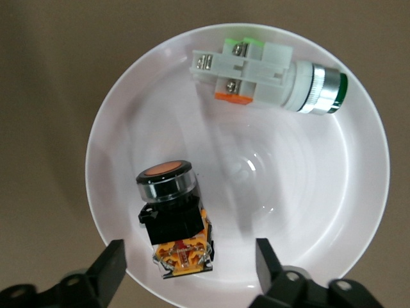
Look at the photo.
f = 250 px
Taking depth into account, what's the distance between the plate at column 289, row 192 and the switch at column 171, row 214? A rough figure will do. 3 inches
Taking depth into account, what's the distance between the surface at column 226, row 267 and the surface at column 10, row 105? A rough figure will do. 7 inches
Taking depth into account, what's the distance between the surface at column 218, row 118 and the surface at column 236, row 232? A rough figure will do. 3 inches
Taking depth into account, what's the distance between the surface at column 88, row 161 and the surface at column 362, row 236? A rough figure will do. 7 inches
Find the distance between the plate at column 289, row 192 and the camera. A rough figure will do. 7 inches
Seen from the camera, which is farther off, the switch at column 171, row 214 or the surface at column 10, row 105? The surface at column 10, row 105
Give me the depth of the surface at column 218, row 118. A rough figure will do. 6 inches
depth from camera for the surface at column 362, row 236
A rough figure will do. 6 inches
